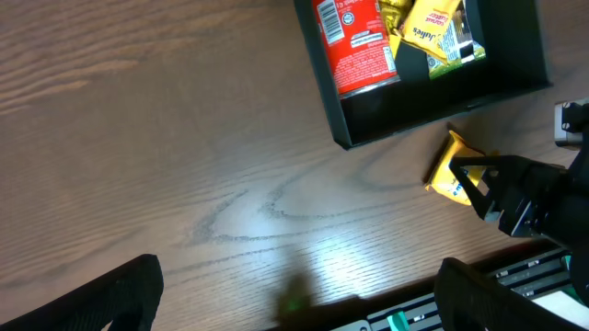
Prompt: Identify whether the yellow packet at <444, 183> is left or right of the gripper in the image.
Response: right

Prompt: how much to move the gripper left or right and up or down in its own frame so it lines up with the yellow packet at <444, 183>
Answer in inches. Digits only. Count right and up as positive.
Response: 6.8, -3.9

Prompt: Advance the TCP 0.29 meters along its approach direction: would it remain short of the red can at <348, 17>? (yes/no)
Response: no

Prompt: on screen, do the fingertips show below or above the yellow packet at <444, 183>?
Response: below

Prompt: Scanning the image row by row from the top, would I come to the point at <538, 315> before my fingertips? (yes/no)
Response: no

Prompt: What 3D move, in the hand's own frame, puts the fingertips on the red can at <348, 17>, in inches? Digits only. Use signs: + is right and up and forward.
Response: 1.8, 2.9, 9.0

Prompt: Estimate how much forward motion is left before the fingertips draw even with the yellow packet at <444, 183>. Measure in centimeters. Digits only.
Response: 23.2

